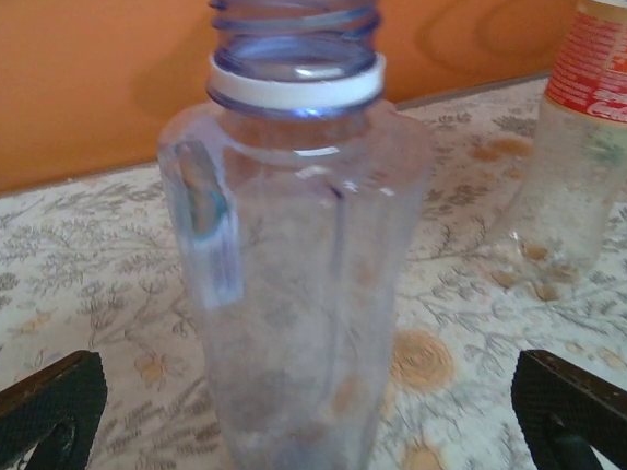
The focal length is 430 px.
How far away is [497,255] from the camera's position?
0.298 metres

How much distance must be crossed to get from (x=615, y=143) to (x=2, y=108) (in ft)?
1.364

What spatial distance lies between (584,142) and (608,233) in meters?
0.158

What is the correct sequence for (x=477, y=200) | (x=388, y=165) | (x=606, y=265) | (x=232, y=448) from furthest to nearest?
(x=388, y=165), (x=477, y=200), (x=606, y=265), (x=232, y=448)

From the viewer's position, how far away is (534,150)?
0.237m

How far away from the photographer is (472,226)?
32.2 cm

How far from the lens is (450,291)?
0.269 m

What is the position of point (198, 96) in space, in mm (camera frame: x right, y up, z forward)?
(-113, 135, 410)

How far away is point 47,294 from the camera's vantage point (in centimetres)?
24.9

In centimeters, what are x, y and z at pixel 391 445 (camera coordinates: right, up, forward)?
(3.5, -9.4, 19.2)

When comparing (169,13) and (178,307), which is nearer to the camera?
(178,307)

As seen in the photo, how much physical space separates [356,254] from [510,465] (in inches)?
5.78

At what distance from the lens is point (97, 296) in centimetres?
25.0

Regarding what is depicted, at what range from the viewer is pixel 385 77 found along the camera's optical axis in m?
0.516

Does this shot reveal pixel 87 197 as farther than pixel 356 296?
Yes

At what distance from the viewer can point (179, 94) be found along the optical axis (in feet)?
1.308

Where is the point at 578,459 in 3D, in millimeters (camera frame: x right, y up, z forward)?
(49, -42, 81)

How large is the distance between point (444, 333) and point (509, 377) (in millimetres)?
38

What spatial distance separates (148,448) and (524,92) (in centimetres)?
58.4

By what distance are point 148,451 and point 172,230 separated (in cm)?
15.7

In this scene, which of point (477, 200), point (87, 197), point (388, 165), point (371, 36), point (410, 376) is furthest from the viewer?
point (371, 36)

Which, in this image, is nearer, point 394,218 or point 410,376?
point 410,376

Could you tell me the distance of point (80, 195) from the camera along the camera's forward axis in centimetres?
33.1
